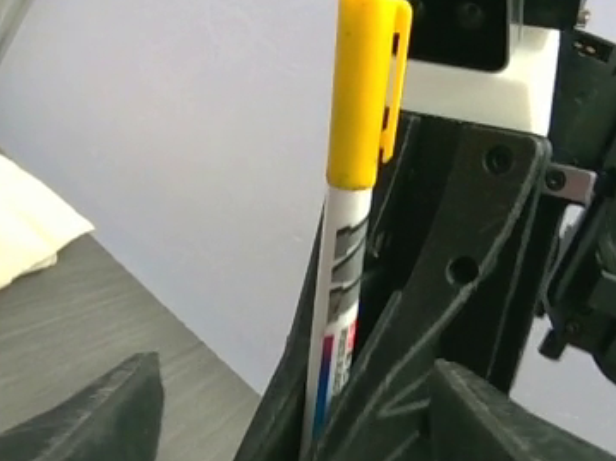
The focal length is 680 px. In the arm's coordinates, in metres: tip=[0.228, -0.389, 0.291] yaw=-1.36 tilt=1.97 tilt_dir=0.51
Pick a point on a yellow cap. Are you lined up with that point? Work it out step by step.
Yellow cap: pixel (374, 17)
Where the gripper would land if lowered vertically: below the image
Offset right in the image ≈ -0.029 m
Offset up in the image ≈ 0.006 m
Image right, in the arm's axes = (cos(yaw), sin(yaw)) = (cos(-1.36), sin(-1.36)) = (0.209, -0.978)
Image up, in the arm's axes = (-sin(yaw), cos(yaw)) = (0.978, 0.209)
Move = offset right · image right + offset up · image up = -0.029 · (0.209, -0.978) + 0.006 · (0.978, 0.209) = (0.000, 0.030) m
New position = tip + move = (0.228, -0.389) + (0.000, 0.030) = (0.228, -0.359) m
Length of the move = √(0.000² + 0.030²) = 0.030 m
Lined up (within 0.02 m)? 0.030 ≥ 0.02, so no
